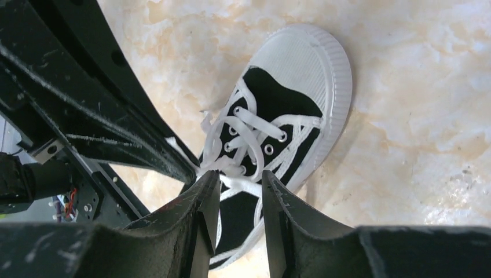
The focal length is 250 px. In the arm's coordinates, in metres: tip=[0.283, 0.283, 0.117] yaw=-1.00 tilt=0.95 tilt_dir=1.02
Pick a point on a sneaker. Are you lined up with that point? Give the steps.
Sneaker: pixel (273, 132)
Spot straight below the gripper: (277, 164)
Error right in the image ≈ -0.002 m
Error up in the image ≈ 0.025 m
Image right, in the arm's axes = (cos(yaw), sin(yaw)) = (cos(-1.00), sin(-1.00)) = (0.540, -0.841)
Image up, in the arm's axes = (-sin(yaw), cos(yaw)) = (0.841, 0.540)
Move = error right × image right + error up × image up = -0.002 × (0.540, -0.841) + 0.025 × (0.841, 0.540) = (0.020, 0.015) m
Goal = tip + move = (0.283, 0.283) + (0.020, 0.015) = (0.303, 0.298) m
Distance to move = √(0.020² + 0.015²) = 0.025 m
Lined up (within 0.02 m)? 0.025 ≥ 0.02, so no
